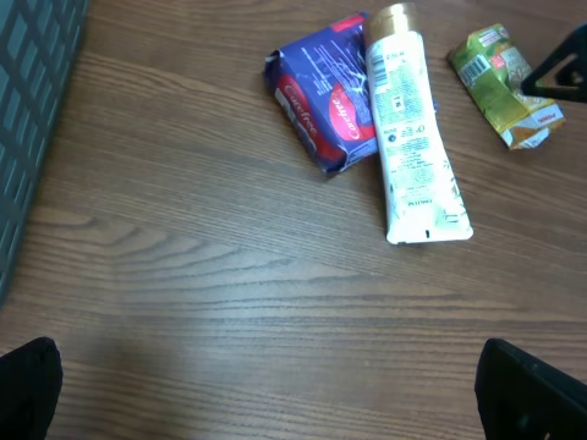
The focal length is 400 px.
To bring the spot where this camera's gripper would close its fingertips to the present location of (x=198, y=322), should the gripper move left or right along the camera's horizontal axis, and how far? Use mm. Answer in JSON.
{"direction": "left", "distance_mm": 75}

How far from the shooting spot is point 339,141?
356 mm

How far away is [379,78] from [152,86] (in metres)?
0.216

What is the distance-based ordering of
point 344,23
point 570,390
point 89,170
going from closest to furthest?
1. point 570,390
2. point 89,170
3. point 344,23

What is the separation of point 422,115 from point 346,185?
10.0cm

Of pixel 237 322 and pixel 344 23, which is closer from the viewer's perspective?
pixel 237 322

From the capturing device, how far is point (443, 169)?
1.165 ft

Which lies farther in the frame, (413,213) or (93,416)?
(413,213)

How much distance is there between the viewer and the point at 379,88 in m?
0.353

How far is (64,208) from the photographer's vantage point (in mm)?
335

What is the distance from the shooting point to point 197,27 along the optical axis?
0.410 m

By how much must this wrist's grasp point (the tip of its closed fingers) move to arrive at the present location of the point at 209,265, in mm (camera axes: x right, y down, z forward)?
(-68, 8, 261)

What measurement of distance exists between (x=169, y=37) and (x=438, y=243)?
0.349 metres

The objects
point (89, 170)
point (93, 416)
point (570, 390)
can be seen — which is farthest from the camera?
point (89, 170)

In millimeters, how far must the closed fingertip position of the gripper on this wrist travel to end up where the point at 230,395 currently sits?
271

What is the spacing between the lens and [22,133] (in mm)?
268

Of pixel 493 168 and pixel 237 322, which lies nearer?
pixel 237 322

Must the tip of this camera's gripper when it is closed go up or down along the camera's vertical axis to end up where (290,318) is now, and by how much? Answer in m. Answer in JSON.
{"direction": "down", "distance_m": 0.056}

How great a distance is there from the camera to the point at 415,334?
1.276 feet

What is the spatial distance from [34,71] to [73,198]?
114 millimetres

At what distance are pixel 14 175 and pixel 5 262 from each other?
0.226 ft

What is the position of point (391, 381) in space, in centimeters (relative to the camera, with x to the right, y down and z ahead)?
(9.0, 15.0, 37.3)

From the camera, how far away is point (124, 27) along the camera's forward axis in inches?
15.34

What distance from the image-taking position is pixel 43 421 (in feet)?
0.277

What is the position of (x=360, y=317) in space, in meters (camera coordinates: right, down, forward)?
(0.062, 0.092, 0.379)

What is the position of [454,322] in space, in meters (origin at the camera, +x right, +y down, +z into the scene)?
(0.157, 0.101, 0.402)

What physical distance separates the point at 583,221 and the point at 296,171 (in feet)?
1.102
